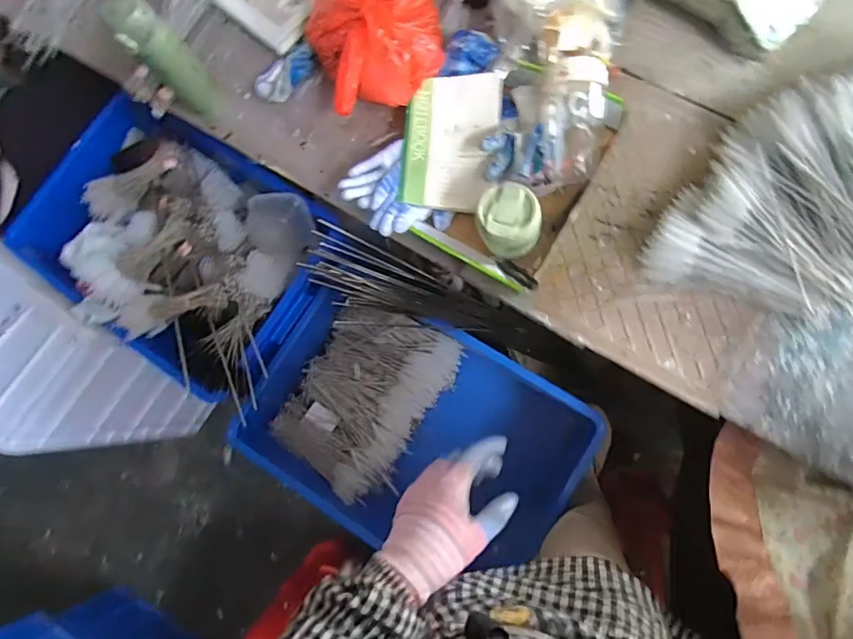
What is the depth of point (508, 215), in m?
0.643
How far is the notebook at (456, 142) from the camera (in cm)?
75.8
